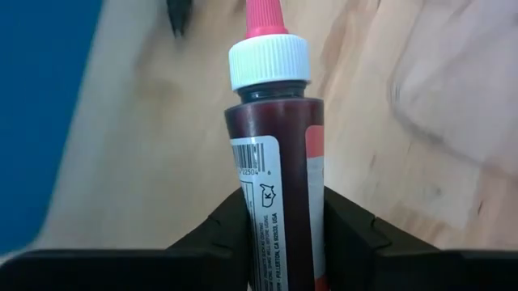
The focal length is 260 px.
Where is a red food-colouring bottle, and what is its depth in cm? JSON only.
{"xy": [276, 122], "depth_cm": 7.4}
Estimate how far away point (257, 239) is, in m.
0.079
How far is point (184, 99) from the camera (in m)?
0.160
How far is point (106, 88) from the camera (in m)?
0.162
